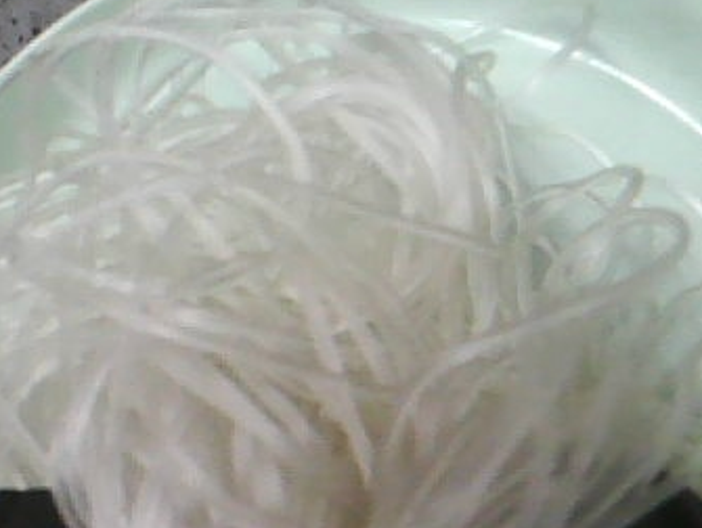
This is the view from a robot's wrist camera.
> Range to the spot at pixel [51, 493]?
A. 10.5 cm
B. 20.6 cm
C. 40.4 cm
A
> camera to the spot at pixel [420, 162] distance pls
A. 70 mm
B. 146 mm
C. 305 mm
B
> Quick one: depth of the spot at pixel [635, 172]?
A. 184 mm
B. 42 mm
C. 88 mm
A
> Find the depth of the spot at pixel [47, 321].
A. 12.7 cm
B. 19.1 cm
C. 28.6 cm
A
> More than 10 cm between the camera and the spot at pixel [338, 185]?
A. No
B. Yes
B
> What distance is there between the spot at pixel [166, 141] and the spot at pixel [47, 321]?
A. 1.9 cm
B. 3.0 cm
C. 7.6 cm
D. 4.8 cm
D
